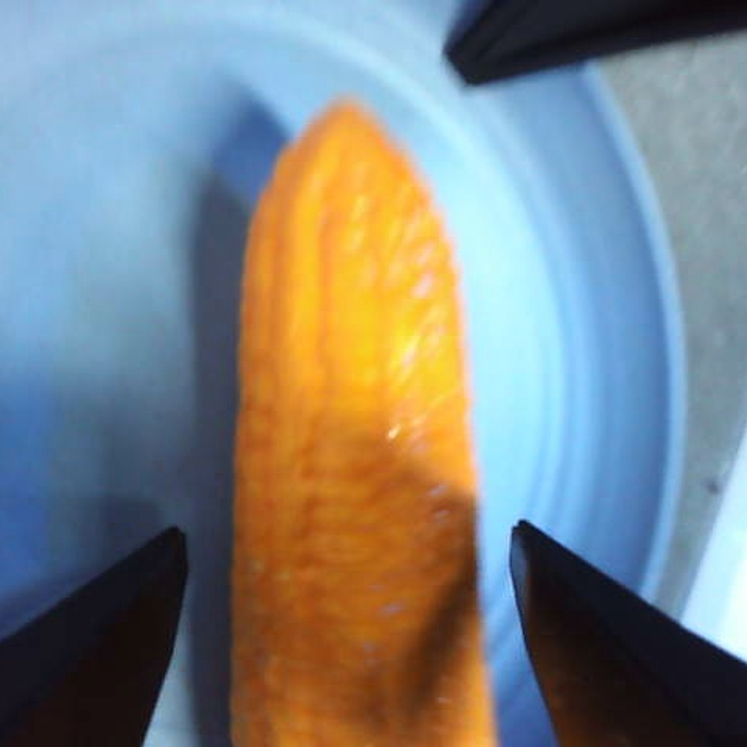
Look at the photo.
Prompt: Robot, is the corn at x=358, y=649 under 0.029 metres from your finger tips? (Y/N)
Response: Y

